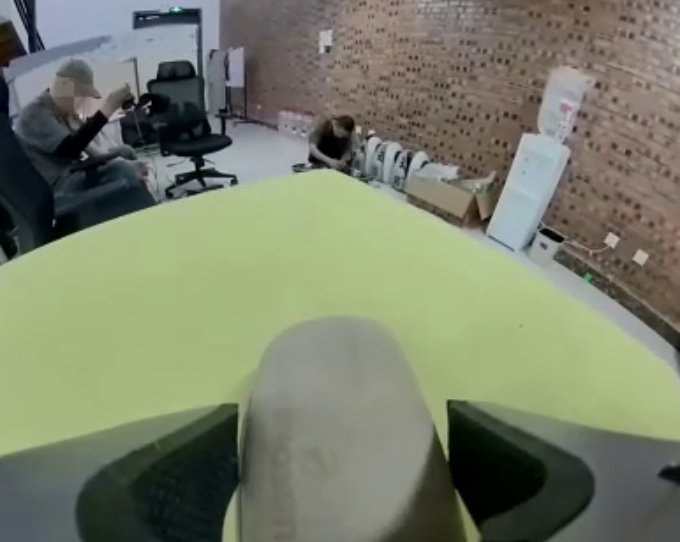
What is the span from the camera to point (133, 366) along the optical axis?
14.4 cm

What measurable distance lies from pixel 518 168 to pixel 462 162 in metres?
0.708

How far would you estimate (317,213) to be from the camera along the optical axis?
0.332m

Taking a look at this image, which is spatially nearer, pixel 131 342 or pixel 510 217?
pixel 131 342

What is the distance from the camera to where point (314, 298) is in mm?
209

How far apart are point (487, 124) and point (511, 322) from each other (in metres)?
2.415

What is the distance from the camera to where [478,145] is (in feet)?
6.727

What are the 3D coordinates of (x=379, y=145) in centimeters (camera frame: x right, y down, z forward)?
(41.7, -134.5, 265.9)

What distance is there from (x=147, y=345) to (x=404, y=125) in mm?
3027

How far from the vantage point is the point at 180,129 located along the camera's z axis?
1.891 m

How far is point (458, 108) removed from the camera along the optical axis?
205.4 cm

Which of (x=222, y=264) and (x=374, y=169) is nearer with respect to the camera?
(x=222, y=264)

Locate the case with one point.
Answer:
(344, 456)

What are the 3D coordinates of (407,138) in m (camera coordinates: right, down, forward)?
(0.718, -1.426, 2.620)

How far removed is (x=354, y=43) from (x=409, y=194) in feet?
7.089

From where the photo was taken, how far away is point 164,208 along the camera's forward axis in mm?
330

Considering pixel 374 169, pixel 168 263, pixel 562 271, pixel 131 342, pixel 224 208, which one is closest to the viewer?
pixel 131 342

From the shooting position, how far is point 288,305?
20.1cm
